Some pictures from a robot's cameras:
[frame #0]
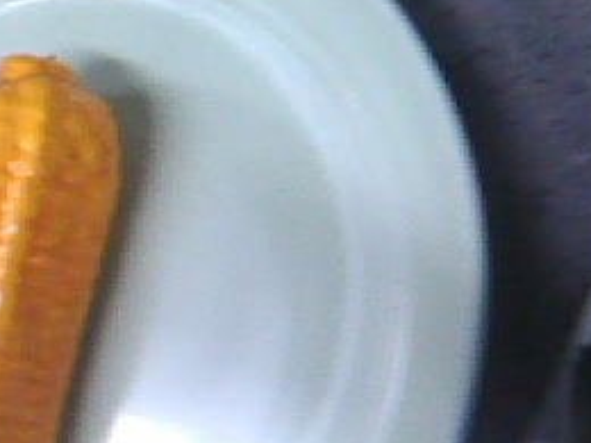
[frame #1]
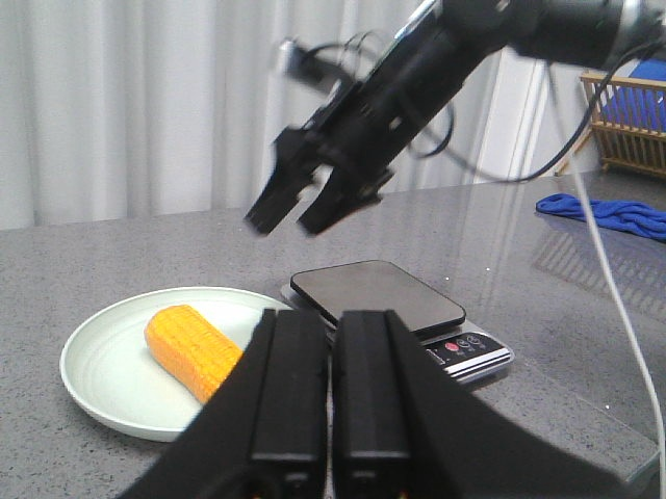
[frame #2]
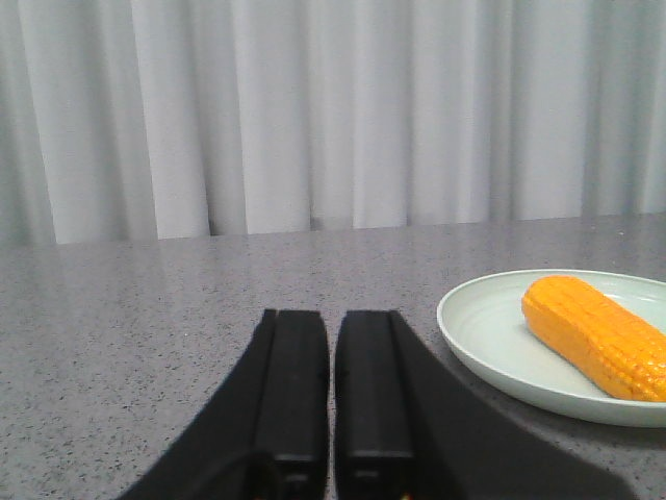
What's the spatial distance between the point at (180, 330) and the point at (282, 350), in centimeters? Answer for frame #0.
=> 2.3 centimeters
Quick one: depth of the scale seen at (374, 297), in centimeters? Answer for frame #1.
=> 49.6 centimeters
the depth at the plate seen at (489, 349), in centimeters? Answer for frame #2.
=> 35.1 centimeters
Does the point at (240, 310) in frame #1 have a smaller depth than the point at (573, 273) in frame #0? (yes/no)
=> no
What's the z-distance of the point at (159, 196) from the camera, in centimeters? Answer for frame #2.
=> 69.8 centimeters
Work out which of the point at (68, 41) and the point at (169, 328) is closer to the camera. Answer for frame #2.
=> the point at (169, 328)
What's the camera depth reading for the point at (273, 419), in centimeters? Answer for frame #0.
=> 23.6 centimeters
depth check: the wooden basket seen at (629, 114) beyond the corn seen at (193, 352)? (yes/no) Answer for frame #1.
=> yes
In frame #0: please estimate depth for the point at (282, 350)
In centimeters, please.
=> 23.7 centimeters
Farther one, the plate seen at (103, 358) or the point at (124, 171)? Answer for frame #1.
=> the point at (124, 171)
